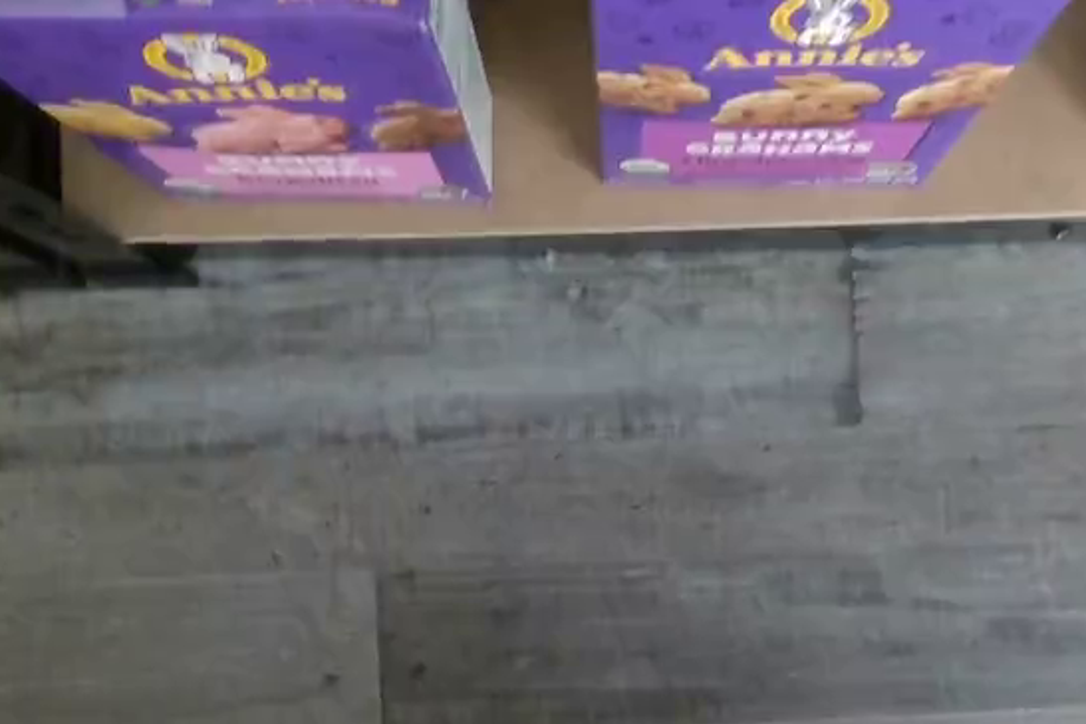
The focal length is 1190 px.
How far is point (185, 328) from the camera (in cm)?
58.7
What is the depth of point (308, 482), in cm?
58.3
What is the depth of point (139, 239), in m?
0.515
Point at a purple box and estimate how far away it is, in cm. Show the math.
Pixel: (719, 90)
Edges: (600, 93), (997, 93)
Apparent span = 997 - 600 = 397 px
Real span ≈ 13.5 cm
Distance = focal length × real span / apparent span = 1190 × 13.5 / 397 = 40.5 cm
